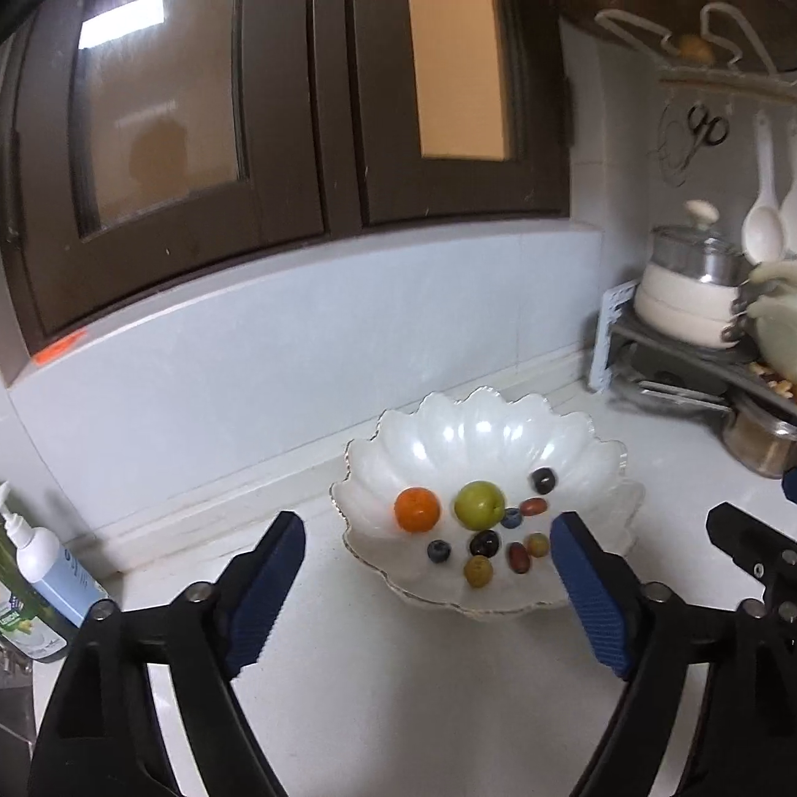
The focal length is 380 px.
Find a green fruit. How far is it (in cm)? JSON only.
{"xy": [480, 504], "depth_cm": 33.7}
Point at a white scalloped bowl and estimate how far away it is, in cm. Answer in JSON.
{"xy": [450, 444], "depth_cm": 44.2}
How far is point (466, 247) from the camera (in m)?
0.388
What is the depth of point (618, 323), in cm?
47.6
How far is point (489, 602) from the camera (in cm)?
28.1
